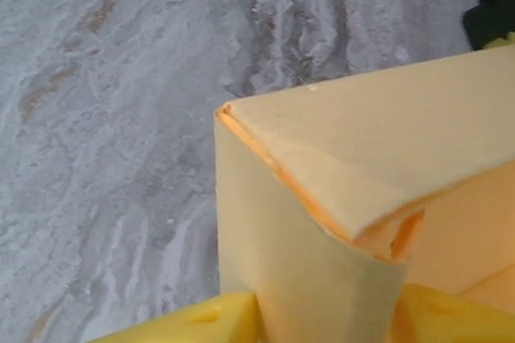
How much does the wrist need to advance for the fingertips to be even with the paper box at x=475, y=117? 0.6 centimeters
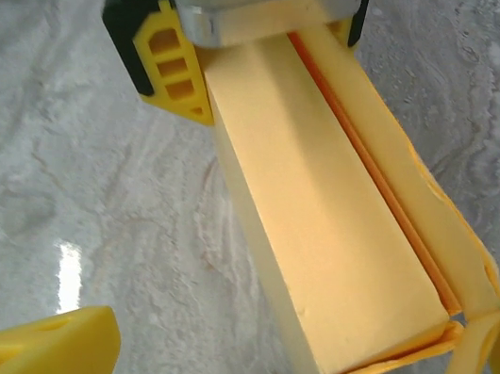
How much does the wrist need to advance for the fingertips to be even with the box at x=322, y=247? 2.2 centimeters
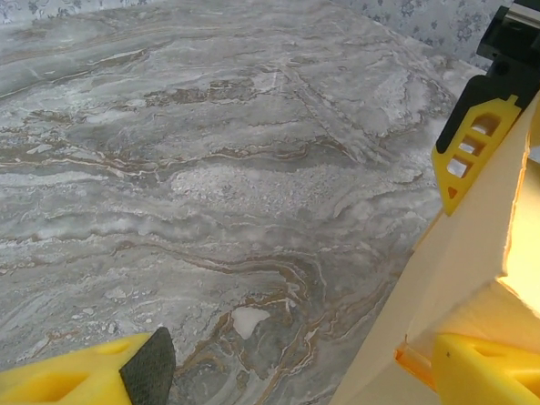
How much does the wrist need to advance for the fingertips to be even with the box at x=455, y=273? 1.6 centimeters
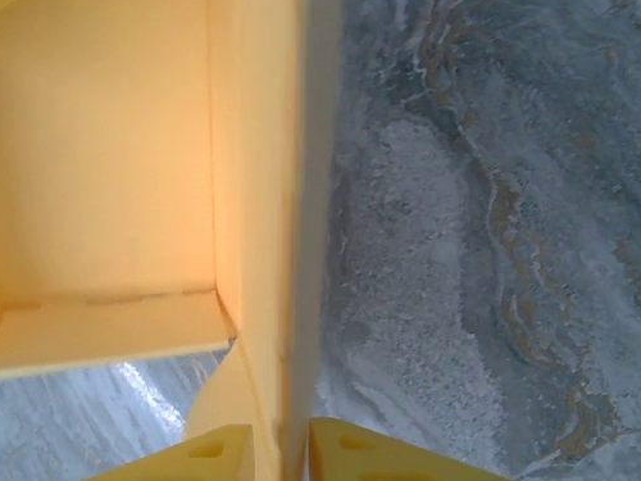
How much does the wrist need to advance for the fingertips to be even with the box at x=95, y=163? 12.5 centimeters
